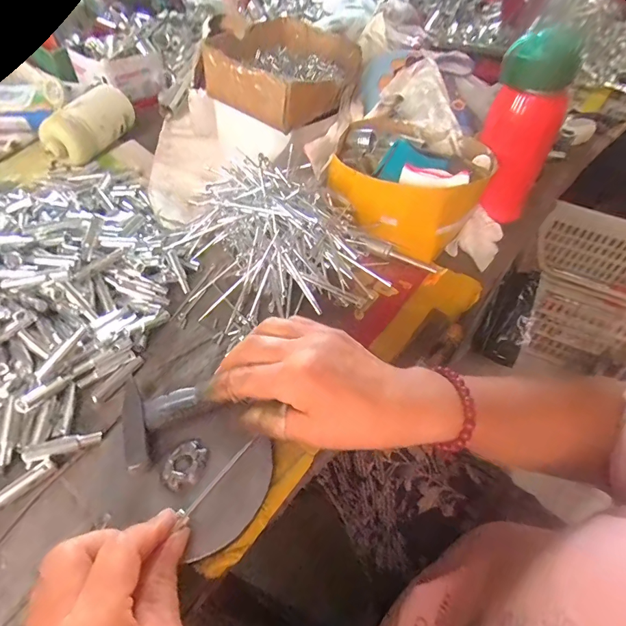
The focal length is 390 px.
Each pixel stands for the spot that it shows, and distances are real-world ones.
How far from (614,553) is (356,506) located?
281 millimetres

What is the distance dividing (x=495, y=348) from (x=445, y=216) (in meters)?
0.607

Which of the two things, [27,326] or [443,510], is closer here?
[27,326]

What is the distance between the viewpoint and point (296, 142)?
1.657 ft

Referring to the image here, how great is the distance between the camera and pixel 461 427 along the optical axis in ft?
0.890

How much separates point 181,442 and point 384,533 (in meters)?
0.270

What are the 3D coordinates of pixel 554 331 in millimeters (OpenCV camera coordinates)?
(640, 50, 1028)

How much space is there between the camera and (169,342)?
0.378 m

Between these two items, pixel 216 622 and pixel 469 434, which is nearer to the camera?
pixel 469 434

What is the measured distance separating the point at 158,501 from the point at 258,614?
215mm

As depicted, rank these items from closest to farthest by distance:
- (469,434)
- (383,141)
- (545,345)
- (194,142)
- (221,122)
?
(469,434) < (383,141) < (221,122) < (194,142) < (545,345)

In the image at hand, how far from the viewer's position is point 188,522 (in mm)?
262

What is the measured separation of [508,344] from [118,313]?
846 mm

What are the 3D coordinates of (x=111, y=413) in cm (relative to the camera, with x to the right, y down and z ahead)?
(-16.8, 8.4, 32.3)

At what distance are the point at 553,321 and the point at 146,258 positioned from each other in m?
1.002

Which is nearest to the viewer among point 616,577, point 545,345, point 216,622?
point 616,577

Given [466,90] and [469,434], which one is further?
[466,90]

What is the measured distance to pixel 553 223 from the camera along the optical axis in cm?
116.4

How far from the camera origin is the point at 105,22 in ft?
2.467

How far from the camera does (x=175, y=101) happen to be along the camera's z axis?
64.8 centimetres

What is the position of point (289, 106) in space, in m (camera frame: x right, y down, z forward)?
(-0.028, -0.246, 0.462)

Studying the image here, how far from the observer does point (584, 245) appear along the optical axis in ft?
3.739

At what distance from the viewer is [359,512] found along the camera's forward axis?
0.455 meters
